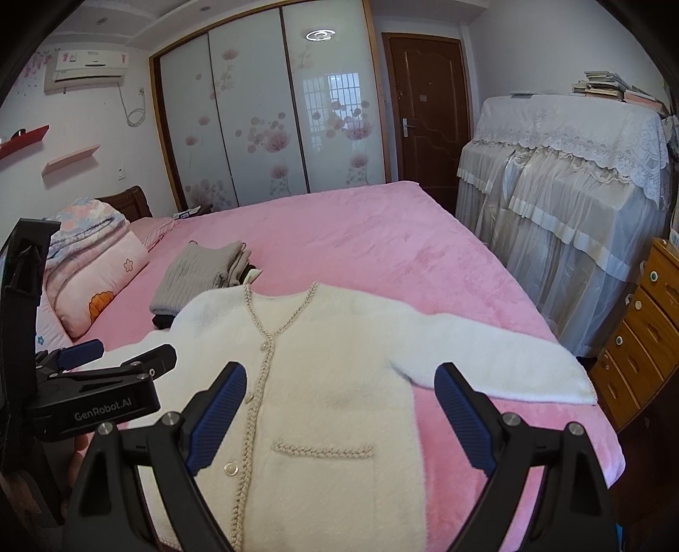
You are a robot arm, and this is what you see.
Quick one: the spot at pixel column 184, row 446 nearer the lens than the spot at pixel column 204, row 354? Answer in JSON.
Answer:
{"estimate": true}
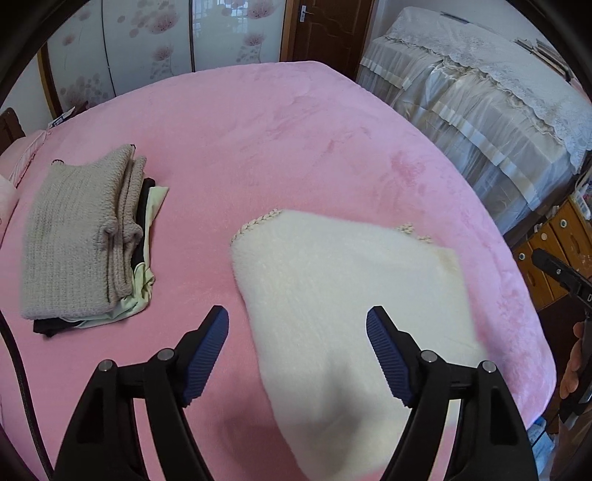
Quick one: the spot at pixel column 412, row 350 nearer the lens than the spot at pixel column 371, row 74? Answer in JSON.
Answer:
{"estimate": true}
